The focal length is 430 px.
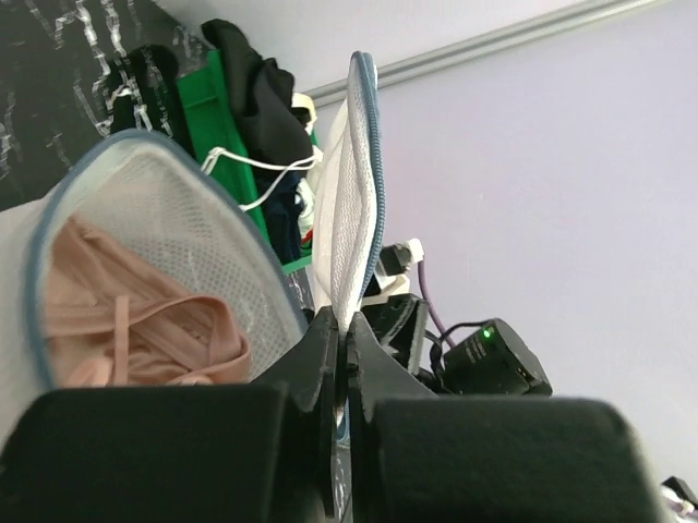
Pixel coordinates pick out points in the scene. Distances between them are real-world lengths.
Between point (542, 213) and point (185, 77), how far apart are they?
0.605m

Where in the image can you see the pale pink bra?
(132, 320)

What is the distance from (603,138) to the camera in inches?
28.28

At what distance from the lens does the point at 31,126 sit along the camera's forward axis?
10.62 inches

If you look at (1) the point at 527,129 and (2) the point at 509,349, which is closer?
(2) the point at 509,349

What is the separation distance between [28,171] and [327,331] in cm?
25.2

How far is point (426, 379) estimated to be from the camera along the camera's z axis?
327mm

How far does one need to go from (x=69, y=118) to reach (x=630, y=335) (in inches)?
33.56

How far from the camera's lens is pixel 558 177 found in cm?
73.8

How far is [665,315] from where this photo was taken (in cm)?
72.6

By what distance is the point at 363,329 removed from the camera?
122 millimetres

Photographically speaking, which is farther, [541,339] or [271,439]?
[541,339]

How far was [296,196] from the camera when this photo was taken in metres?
0.469

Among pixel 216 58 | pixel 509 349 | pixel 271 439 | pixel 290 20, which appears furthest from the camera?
pixel 290 20

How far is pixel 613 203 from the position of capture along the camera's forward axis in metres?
0.725

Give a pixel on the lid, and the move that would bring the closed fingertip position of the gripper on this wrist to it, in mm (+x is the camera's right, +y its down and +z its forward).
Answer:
[354, 196], offset (3, -41, -17)

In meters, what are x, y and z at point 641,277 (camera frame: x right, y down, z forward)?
(0.504, 0.020, 0.728)

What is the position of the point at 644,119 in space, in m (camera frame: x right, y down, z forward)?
(0.492, -0.245, 0.704)

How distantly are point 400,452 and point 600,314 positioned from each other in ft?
2.759
